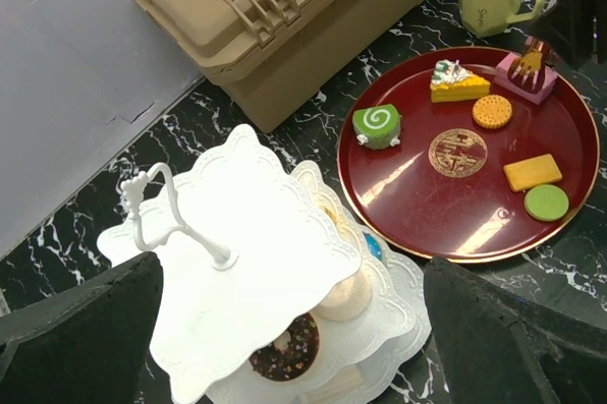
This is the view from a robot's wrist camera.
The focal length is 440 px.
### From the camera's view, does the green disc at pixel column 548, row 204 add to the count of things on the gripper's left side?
no

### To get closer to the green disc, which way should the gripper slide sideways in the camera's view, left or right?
right

